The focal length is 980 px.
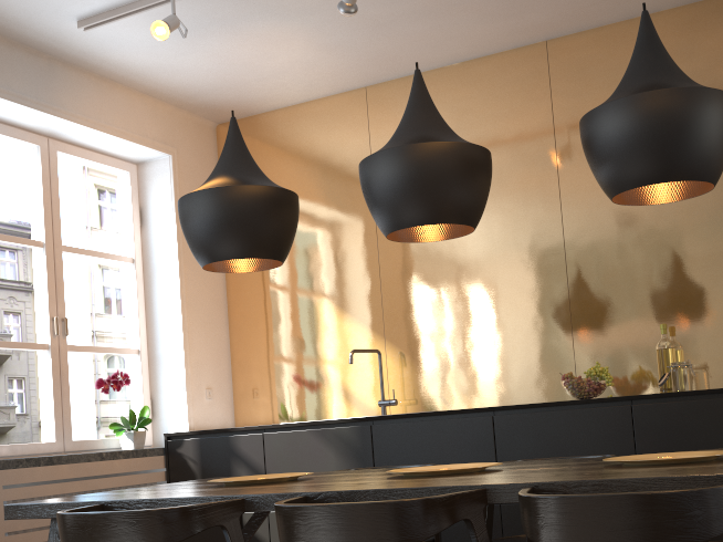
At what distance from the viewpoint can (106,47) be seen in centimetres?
493

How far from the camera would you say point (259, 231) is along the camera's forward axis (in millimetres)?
3199

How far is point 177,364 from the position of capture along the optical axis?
558 cm

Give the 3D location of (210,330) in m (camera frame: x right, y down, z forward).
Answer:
(-0.90, 0.36, 5.85)

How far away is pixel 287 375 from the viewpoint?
19.0 ft

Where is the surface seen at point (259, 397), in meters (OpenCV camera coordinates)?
(-0.62, 0.76, 5.86)

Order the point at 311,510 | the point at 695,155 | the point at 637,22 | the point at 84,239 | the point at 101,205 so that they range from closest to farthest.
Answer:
1. the point at 311,510
2. the point at 695,155
3. the point at 637,22
4. the point at 84,239
5. the point at 101,205

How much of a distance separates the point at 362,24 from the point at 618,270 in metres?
1.76

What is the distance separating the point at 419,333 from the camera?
5.41 m

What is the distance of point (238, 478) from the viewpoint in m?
3.35

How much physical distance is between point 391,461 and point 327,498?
2.22 meters

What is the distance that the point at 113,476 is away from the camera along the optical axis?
16.8 feet

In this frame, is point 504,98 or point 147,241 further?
point 147,241

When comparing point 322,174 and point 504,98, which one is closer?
point 504,98

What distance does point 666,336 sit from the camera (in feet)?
15.3

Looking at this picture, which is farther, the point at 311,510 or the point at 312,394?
the point at 312,394

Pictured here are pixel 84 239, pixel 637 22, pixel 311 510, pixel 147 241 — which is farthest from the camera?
pixel 84 239

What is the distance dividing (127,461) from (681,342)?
286 centimetres

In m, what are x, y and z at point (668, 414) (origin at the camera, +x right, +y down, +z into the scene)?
(1.29, 0.60, 4.06)

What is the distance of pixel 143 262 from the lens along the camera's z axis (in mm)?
5773

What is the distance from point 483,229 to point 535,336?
652mm

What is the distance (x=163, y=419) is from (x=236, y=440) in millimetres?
714

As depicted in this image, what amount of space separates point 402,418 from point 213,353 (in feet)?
5.33
